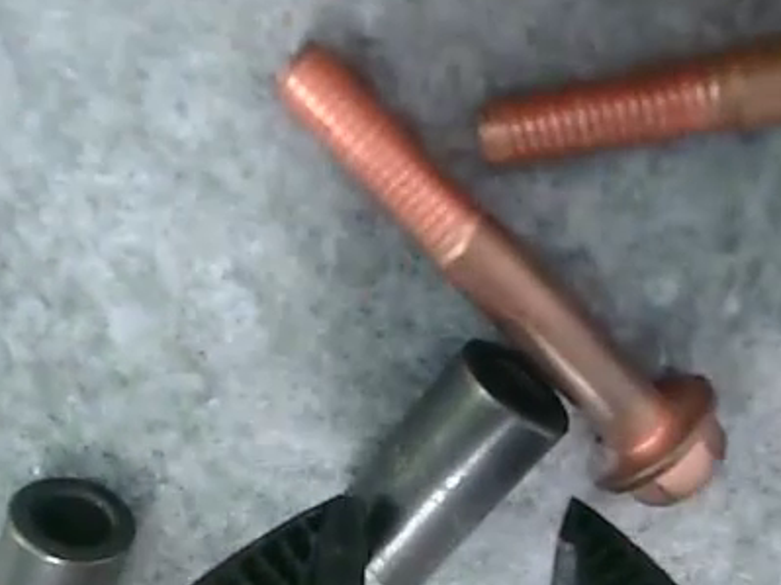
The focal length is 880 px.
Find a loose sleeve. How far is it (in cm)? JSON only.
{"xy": [460, 460], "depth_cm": 11.0}
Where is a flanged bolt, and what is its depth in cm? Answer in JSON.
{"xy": [464, 245], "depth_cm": 10.9}
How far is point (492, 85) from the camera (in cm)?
11.0
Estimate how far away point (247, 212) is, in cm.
11.7
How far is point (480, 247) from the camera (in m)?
0.109
